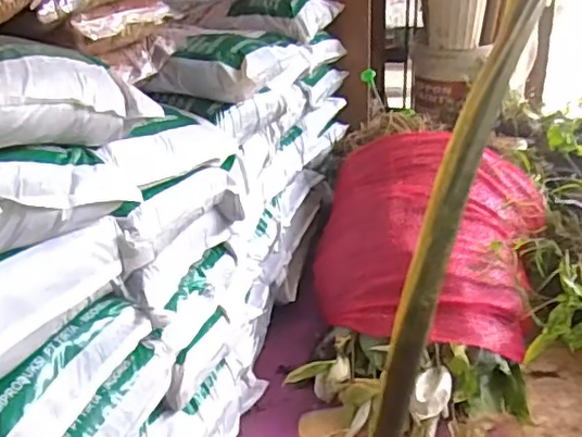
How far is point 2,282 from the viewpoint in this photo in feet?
1.888

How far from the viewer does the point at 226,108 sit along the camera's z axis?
1038 mm

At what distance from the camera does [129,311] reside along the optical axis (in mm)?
758

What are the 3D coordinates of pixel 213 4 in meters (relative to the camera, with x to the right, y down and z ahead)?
(-0.184, -0.506, 1.521)

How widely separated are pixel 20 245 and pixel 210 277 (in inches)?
18.08

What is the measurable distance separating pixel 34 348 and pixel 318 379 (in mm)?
675

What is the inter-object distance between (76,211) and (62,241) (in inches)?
1.37

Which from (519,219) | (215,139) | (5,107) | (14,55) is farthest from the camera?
(519,219)

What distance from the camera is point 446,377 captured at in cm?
112.6

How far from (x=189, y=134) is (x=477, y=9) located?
4.438 ft

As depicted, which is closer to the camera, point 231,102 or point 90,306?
point 90,306

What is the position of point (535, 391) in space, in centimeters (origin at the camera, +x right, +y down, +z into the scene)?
(44.6, 31.6, 118.0)

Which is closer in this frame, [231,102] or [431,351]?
[231,102]

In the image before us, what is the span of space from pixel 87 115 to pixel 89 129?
2.5 cm

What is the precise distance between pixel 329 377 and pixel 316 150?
2.150 ft

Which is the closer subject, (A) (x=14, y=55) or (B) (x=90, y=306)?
(A) (x=14, y=55)

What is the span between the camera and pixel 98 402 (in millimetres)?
721

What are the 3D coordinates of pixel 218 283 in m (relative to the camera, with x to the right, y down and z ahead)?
(-0.117, 0.105, 1.043)

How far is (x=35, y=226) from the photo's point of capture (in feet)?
1.958

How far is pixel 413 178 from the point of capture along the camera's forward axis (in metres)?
1.333

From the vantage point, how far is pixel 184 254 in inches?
36.14

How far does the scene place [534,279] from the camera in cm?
124.8

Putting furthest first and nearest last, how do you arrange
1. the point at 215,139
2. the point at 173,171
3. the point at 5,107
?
the point at 215,139
the point at 173,171
the point at 5,107
